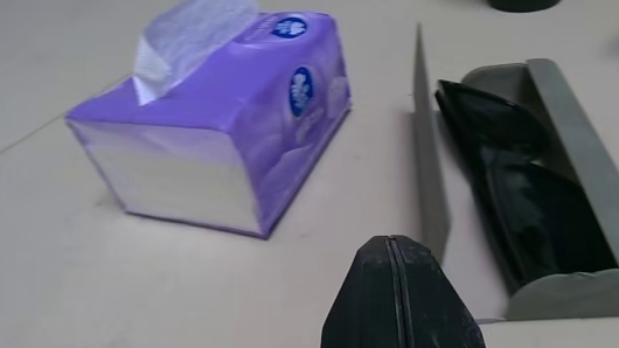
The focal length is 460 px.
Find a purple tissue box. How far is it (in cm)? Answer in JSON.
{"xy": [220, 153], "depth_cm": 19.5}
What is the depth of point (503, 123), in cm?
22.5
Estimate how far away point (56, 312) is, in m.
0.21
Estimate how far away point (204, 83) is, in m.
0.21
